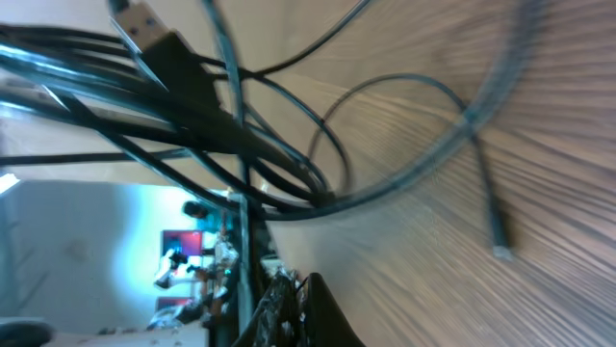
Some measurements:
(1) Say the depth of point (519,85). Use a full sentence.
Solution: The estimated depth of point (519,85) from the camera is 196 mm.
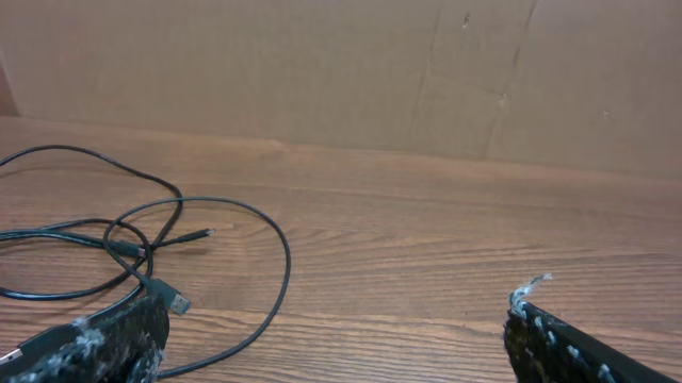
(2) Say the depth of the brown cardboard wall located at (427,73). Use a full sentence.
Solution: The estimated depth of the brown cardboard wall located at (427,73) from the camera is 564 mm.
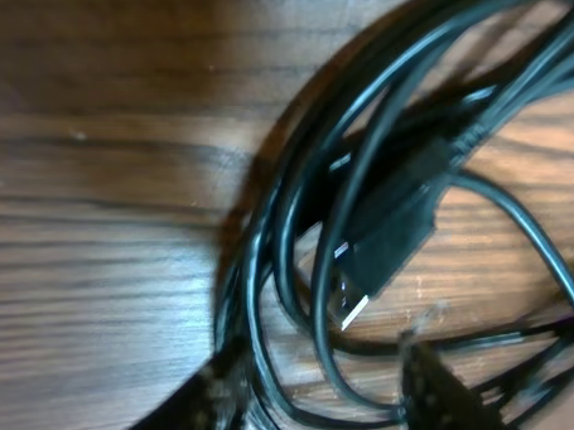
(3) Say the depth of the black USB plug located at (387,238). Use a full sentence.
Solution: The estimated depth of the black USB plug located at (387,238) from the camera is 98 mm.
